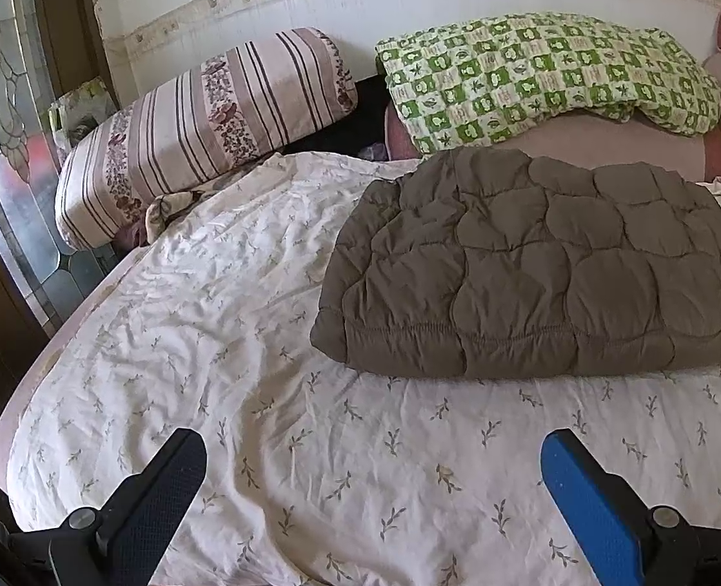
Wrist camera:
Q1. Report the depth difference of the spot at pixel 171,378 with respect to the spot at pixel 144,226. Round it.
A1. -35 centimetres

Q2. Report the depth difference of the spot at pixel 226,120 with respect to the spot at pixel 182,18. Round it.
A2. -18 centimetres

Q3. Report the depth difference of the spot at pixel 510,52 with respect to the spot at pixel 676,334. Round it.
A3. 34 centimetres

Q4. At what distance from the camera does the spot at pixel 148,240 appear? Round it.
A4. 74 centimetres

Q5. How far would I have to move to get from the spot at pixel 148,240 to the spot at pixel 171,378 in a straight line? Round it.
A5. 46 centimetres

